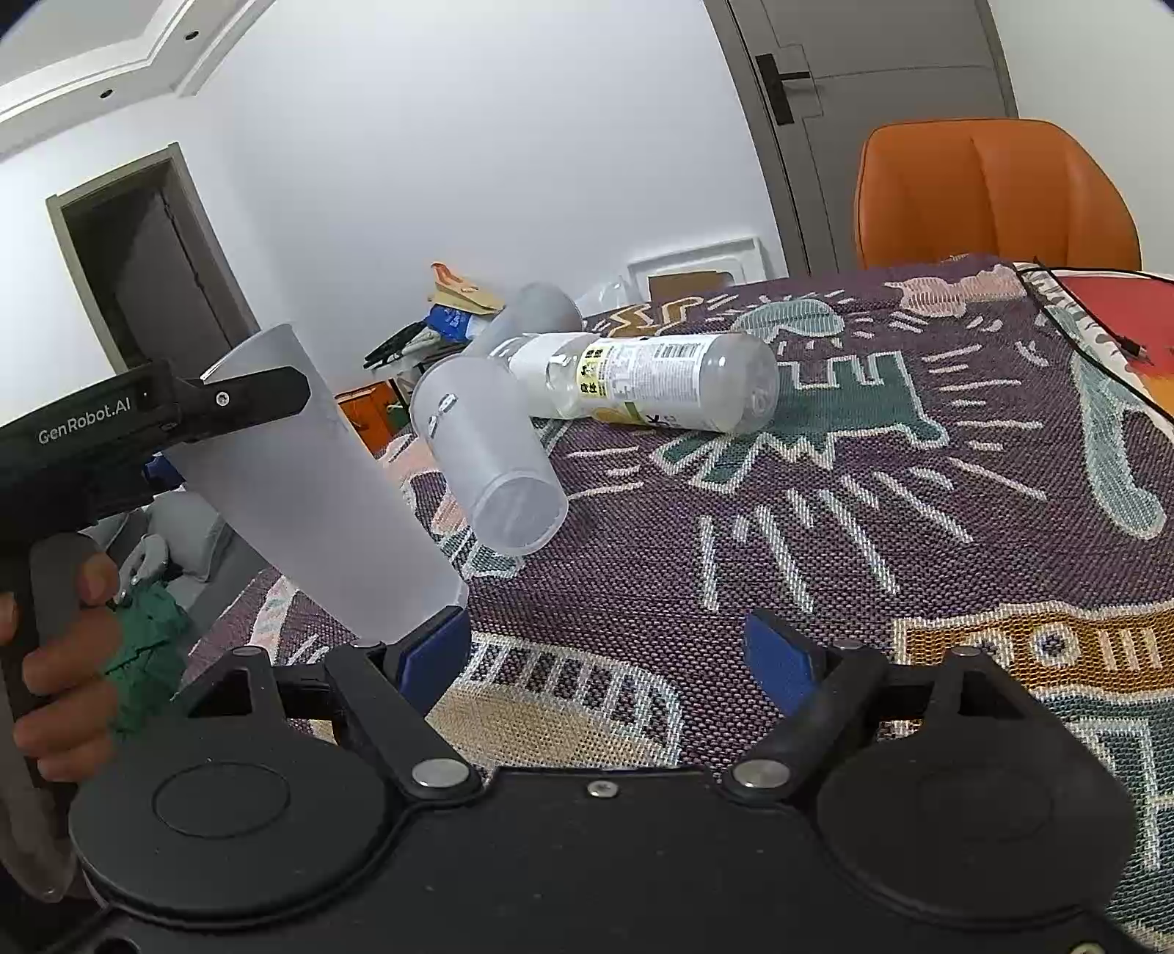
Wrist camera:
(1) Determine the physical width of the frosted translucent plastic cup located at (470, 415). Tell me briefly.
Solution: Best guess: 6.4 cm.
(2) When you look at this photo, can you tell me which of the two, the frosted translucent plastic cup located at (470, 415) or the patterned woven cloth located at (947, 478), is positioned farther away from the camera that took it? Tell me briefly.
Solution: the frosted translucent plastic cup
